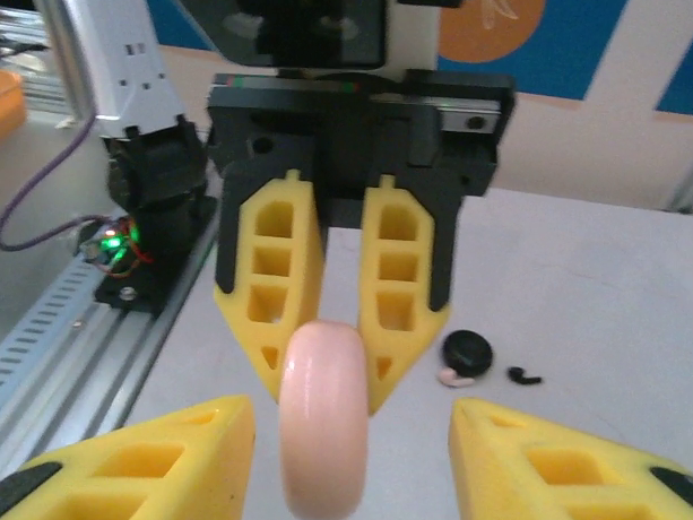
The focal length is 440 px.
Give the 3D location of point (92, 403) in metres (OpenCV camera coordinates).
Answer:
(-0.204, 0.115, 0.353)

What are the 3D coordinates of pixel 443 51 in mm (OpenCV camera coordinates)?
(143, -307, 646)

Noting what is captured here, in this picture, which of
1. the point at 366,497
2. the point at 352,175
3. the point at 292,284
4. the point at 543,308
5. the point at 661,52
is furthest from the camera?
the point at 661,52

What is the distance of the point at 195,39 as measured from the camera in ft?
2.147

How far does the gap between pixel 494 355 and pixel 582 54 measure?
47.9cm

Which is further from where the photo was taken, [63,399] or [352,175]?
[63,399]

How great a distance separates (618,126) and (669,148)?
10.0cm

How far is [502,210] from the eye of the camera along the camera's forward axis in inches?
25.50

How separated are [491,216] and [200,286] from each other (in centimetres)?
40.6

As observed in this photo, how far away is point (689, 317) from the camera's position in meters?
0.511

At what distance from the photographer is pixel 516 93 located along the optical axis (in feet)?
0.439

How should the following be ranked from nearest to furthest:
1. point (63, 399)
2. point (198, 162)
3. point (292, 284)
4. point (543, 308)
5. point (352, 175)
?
point (292, 284), point (352, 175), point (63, 399), point (198, 162), point (543, 308)

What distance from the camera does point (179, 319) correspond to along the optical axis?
1.402ft

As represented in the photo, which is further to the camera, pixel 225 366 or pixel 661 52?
pixel 661 52

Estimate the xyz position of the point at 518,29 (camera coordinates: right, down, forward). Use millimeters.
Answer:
(242, -324, 617)

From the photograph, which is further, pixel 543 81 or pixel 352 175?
pixel 543 81

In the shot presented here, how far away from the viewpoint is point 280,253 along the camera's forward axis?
124mm

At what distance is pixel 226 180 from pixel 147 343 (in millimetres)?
328

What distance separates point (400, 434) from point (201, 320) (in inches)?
8.42

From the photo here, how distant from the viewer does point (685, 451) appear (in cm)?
37.7

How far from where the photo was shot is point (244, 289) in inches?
4.76

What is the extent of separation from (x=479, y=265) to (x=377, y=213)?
1.463ft

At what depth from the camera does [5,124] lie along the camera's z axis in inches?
24.92
